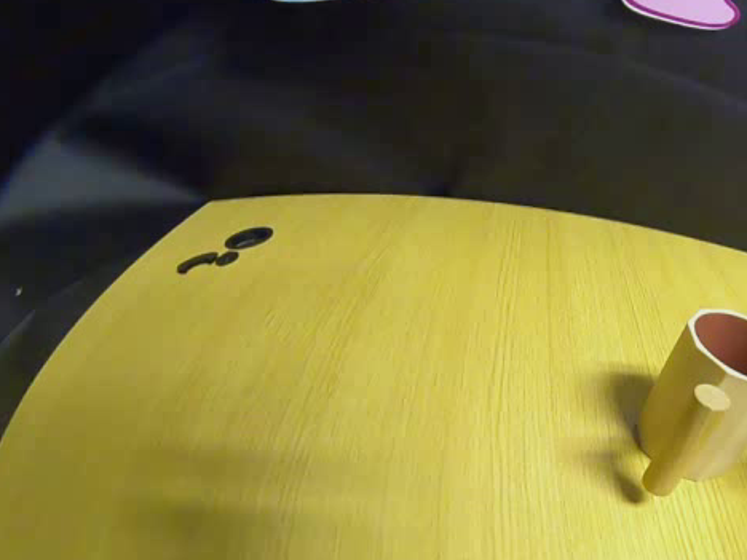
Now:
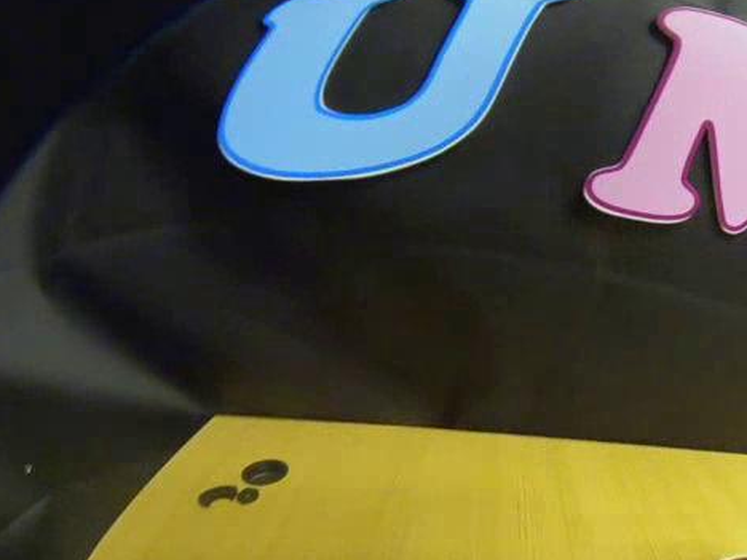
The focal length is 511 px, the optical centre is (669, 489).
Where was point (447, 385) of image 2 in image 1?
[447, 156]
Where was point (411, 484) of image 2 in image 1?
[394, 245]
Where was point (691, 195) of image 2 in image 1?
[733, 11]
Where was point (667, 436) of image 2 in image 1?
[669, 226]
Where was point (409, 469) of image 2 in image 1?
[395, 233]
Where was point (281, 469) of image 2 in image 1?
[266, 234]
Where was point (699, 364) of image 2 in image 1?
[714, 158]
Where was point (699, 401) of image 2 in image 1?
[708, 195]
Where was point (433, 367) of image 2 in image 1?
[435, 139]
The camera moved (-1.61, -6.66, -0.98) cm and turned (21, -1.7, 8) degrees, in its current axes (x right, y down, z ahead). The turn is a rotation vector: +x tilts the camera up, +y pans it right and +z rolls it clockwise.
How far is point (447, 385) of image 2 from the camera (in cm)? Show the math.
Same point in image 1: (447, 156)
Lens distortion: too large to triangulate
Depth ≈ 54.2 cm
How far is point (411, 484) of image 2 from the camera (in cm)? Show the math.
Same point in image 1: (394, 245)
Lens distortion: too large to triangulate
Depth ≈ 48.1 cm
